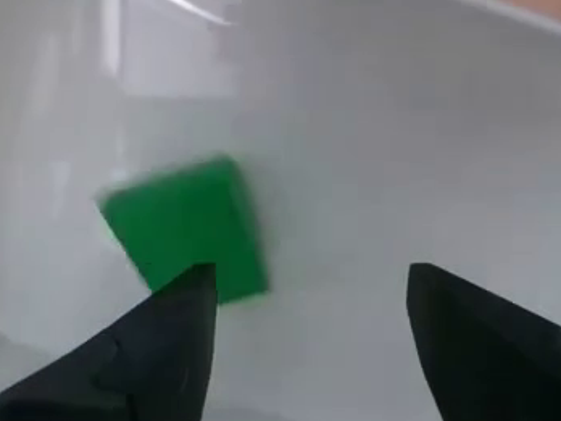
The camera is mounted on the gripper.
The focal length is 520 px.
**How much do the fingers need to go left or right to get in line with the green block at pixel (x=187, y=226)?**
left 3 centimeters

